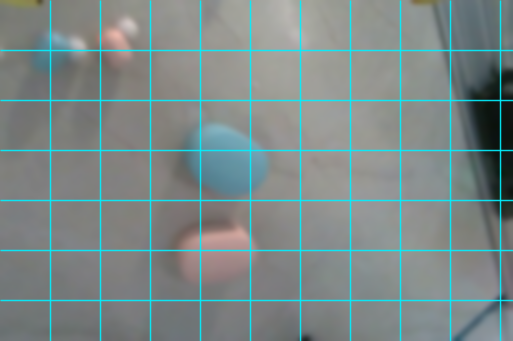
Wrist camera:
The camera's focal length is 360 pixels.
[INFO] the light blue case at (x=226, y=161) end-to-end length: 6.1 centimeters
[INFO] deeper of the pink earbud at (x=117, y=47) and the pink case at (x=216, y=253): the pink case
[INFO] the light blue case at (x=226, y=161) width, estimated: 4.3 centimeters
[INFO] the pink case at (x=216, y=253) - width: 5.9 centimeters
